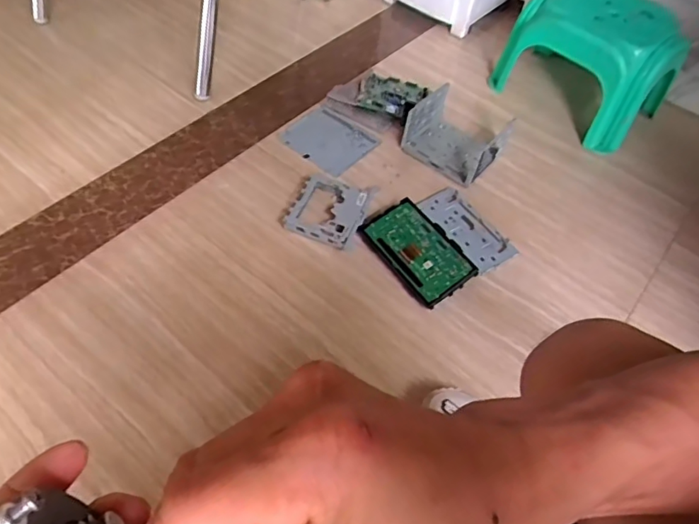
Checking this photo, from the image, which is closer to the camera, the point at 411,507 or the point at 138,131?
the point at 411,507

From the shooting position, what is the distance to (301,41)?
1325mm

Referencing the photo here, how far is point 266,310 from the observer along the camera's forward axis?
2.861 ft

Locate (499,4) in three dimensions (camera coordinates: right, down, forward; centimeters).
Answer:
(36.1, -61.8, 124.5)

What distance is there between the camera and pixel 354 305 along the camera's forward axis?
88.0 cm

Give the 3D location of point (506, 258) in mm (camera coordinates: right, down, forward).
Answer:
(284, -6, 934)

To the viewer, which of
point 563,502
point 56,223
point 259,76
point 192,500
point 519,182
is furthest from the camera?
point 259,76

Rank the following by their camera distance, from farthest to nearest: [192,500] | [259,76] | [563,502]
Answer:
[259,76] > [563,502] > [192,500]

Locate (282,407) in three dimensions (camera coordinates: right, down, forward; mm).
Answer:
(-21, 46, 162)

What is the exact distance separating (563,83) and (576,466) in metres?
1.115

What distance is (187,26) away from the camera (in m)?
1.286

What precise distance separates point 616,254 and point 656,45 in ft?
1.192

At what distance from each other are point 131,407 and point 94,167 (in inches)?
19.97

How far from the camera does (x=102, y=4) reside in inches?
50.84

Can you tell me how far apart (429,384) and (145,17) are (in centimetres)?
113.3

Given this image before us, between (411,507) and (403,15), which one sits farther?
(403,15)

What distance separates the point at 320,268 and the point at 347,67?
20.49 inches

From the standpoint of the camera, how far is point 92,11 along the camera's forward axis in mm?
1283

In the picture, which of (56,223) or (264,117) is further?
(264,117)

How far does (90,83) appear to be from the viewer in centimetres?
115.6

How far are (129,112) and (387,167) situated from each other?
0.575 m

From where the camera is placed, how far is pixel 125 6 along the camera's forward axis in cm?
129.9

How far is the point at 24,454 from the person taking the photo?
71.6 cm
